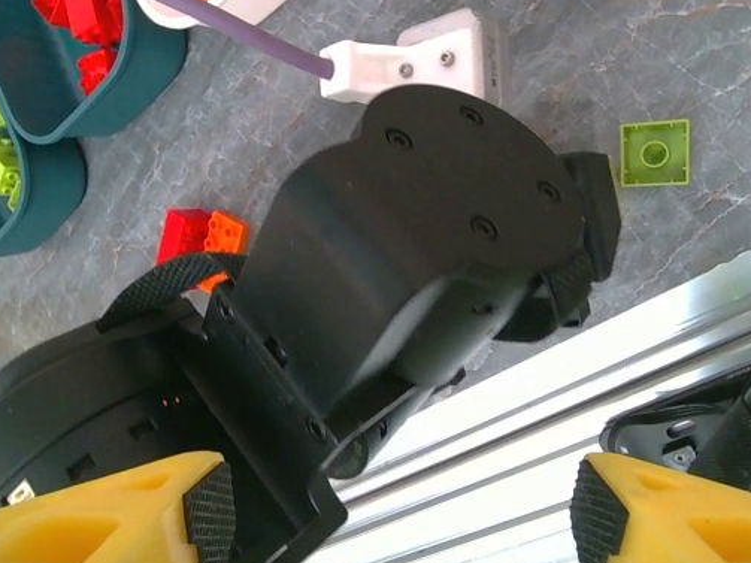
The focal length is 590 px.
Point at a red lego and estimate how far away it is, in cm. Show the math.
Pixel: (185, 226)
Opposite edges: (164, 233), (203, 242)
Size in the image = sqrt((203 - 164)^2 + (242 - 233)^2) = 40 px
True size ≈ 2.9 cm
Depth = focal length * true size / size in the image = 590 * 2.9 / 40 = 42.8 cm
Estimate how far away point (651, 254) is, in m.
0.315
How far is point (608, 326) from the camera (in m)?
0.330
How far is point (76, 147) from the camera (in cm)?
51.8
